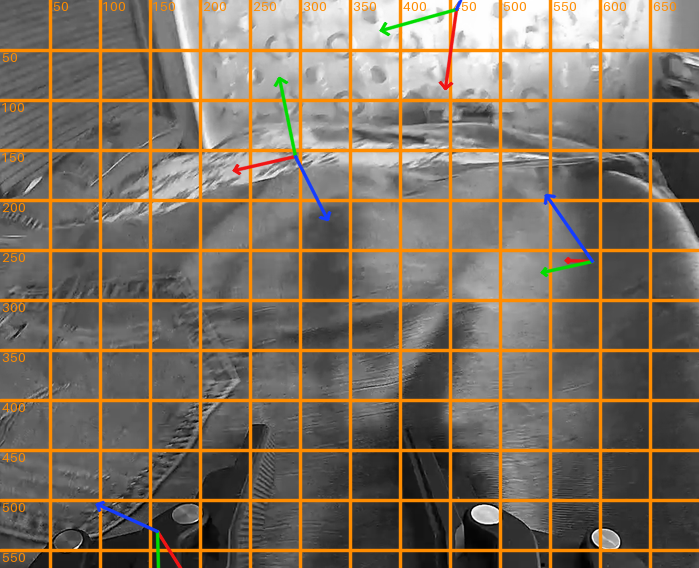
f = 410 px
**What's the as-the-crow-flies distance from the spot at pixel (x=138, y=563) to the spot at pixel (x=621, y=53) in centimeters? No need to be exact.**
220 centimeters.

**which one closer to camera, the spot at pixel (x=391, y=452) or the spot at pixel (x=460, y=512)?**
The spot at pixel (x=460, y=512).

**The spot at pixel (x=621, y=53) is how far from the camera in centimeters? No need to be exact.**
140 centimeters.

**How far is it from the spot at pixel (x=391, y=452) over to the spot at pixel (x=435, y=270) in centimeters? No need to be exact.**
8 centimeters.

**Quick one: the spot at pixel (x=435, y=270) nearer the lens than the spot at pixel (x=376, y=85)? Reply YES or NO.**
YES.

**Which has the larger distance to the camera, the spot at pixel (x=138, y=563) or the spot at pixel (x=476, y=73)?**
The spot at pixel (x=476, y=73).

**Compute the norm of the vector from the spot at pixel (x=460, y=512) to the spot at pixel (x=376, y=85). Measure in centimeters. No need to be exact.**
210 centimeters.

